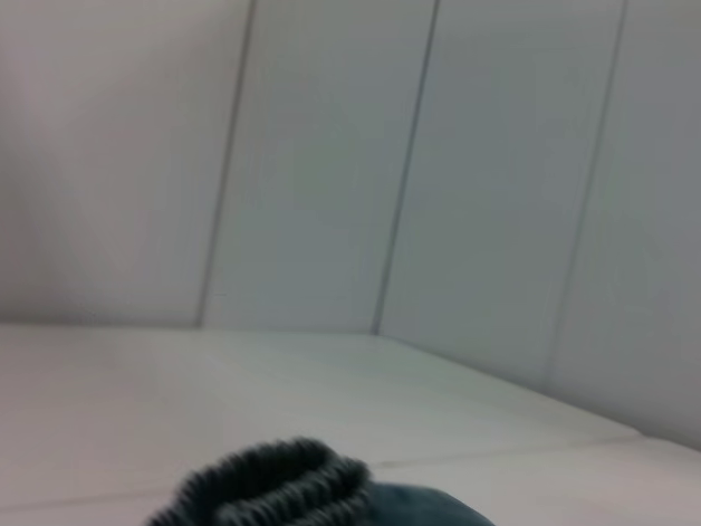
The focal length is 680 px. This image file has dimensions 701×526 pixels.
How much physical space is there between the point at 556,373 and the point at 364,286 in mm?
340

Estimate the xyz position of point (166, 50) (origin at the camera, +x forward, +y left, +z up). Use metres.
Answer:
(0.875, 0.235, 0.272)

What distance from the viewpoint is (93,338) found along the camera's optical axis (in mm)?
855

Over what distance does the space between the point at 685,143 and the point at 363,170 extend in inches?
18.06

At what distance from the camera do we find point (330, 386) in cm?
80.7

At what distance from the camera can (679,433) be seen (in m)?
0.875

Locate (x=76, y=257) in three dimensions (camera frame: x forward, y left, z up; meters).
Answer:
(0.871, 0.350, 0.007)

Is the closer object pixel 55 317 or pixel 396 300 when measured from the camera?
pixel 55 317

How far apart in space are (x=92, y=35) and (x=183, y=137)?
6.47 inches

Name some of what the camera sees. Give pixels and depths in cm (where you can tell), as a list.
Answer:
- panelled wall (438, 163): 111.5 cm
- ruffled waist (270, 486)
- table (159, 386): 70.2 cm

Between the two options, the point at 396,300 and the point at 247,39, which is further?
the point at 396,300

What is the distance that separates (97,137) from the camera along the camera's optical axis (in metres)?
0.849

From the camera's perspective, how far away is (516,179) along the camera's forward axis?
3.379ft

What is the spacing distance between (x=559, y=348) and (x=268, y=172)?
490 mm

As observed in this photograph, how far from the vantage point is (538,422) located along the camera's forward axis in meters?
0.805

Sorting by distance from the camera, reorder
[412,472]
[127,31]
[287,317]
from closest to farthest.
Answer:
[412,472] → [127,31] → [287,317]

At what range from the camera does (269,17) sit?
3.100ft

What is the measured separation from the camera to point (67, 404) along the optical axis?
613 millimetres
